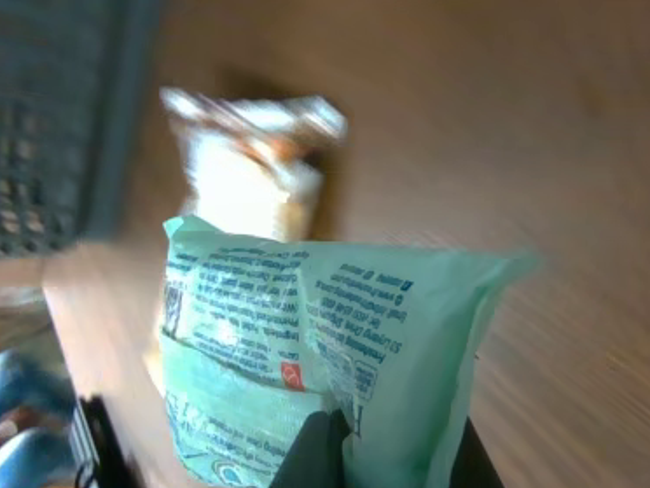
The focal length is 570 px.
<question>Depth estimate for point [329, 20], please.
a. 32 cm b. 16 cm</question>
<answer>a</answer>
<question>Checking: how far is point [535, 25] from my camera right now?
a. 21 cm b. 187 cm c. 91 cm d. 44 cm</question>
<answer>a</answer>
<question>Given point [79, 455] and point [280, 48], return the one closer to the camera.
a. point [79, 455] b. point [280, 48]</question>
<answer>b</answer>
<question>How far does the camera sit from point [573, 37]?
a. 20 cm b. 11 cm c. 62 cm d. 35 cm</question>
<answer>a</answer>
<question>Depth of point [561, 207] from the viewer?
a. 39 cm b. 10 cm c. 20 cm</question>
<answer>c</answer>
